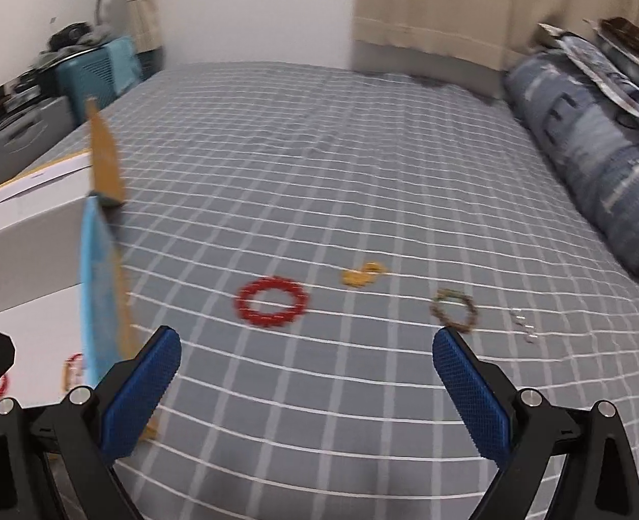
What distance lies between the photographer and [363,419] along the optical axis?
0.26 meters

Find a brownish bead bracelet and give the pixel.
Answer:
(453,311)

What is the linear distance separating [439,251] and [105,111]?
112.1cm

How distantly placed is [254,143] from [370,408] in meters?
0.59

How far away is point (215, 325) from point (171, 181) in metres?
0.34

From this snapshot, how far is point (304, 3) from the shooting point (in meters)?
0.86

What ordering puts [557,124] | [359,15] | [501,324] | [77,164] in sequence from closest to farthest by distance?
[501,324] → [77,164] → [557,124] → [359,15]

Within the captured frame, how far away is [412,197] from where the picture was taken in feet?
1.76

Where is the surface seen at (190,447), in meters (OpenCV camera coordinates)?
(-0.111, 0.166, 0.222)

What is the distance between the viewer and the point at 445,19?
0.71 metres

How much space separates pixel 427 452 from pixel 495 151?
0.77 meters

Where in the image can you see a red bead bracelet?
(271,302)

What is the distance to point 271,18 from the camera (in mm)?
911

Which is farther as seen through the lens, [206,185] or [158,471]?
[206,185]

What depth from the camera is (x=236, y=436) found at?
9.29 inches

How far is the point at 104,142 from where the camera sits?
13.59 inches

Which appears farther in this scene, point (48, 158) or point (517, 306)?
point (48, 158)

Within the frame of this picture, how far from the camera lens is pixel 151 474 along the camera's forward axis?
19.5 centimetres

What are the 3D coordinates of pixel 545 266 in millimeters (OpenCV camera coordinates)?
(360, 16, 405)
